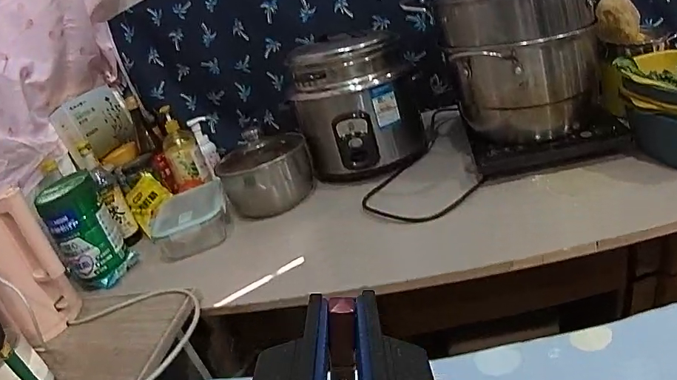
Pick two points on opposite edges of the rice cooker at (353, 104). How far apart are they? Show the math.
True size ~ 22.8 cm
Edges: (296, 114), (414, 95)
Apparent size = sqrt((414 - 296)**2 + (114 - 95)**2) = 120 px
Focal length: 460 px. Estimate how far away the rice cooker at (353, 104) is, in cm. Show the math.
Depth = focal length * true size / apparent size = 460 * 22.8 / 120 = 87.4 cm
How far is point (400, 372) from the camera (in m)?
0.08
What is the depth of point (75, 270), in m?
0.76
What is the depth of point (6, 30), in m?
0.75
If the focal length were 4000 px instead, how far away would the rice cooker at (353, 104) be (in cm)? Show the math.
Depth = focal length * true size / apparent size = 4000 * 22.8 / 120 = 760.0 cm
